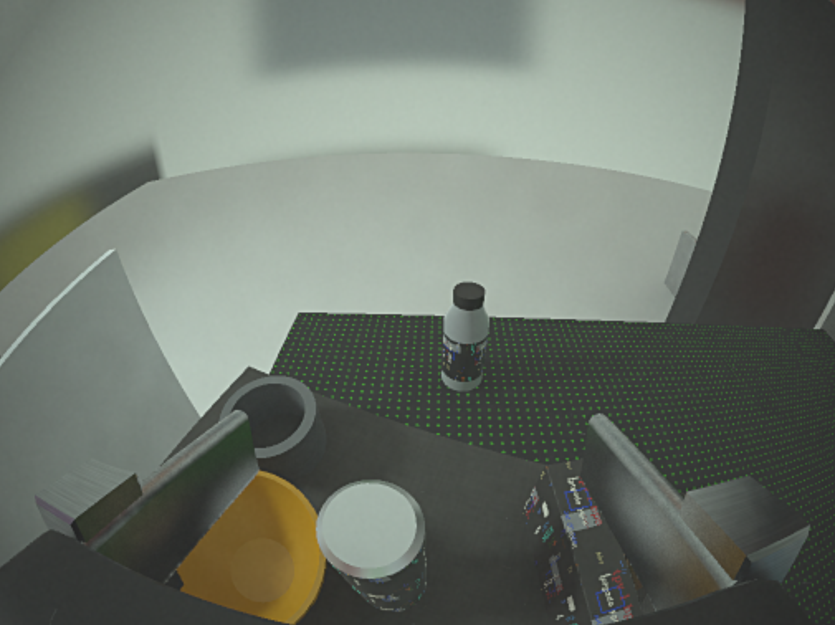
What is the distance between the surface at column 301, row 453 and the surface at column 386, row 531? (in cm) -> 17.0 cm
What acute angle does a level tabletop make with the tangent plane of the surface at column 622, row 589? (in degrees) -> 0°
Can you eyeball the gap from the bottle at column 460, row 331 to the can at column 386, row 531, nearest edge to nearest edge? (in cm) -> 18.7 cm
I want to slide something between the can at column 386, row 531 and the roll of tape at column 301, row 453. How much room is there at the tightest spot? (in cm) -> 10.0 cm
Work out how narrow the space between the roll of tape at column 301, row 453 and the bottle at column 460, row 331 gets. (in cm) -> 14.0 cm
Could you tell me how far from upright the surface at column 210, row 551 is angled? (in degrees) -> 43°
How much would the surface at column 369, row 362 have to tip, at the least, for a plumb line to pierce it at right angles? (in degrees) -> 0°
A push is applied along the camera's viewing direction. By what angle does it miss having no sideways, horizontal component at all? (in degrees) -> 54°
